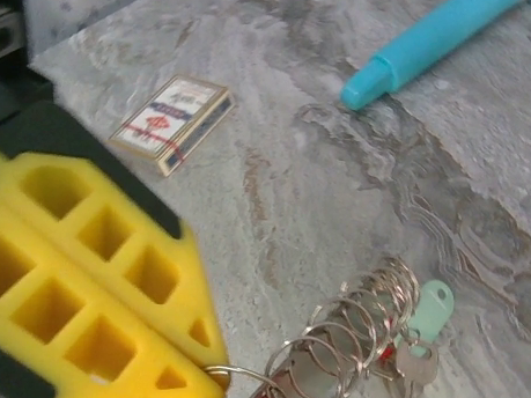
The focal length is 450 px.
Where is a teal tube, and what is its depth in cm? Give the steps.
Location: (478, 5)
Edge pixels: (429, 13), (453, 49)
Size in the image = √((453 - 429)² + (49 - 13)²) = 43 px
Real size ≈ 3.2 cm
Depth = focal length · real size / size in the image = 450 · 3.2 / 43 = 33.5 cm
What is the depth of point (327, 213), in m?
0.297
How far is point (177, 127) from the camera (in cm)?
34.6
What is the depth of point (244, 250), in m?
0.295
